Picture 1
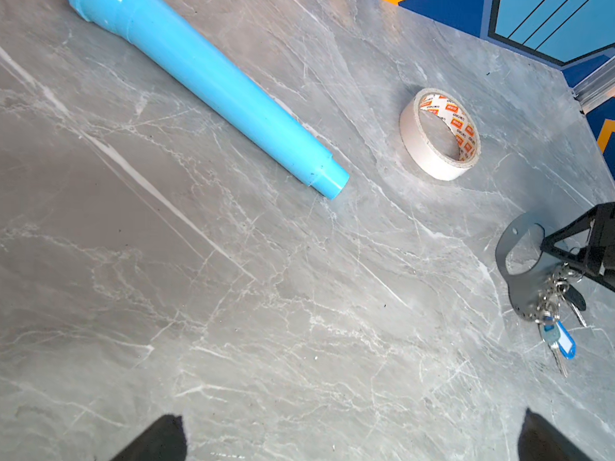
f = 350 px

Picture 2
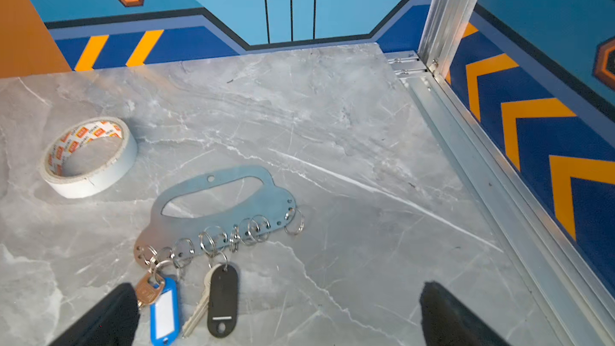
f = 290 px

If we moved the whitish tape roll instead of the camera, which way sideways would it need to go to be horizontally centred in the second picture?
right
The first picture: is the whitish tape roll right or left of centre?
right
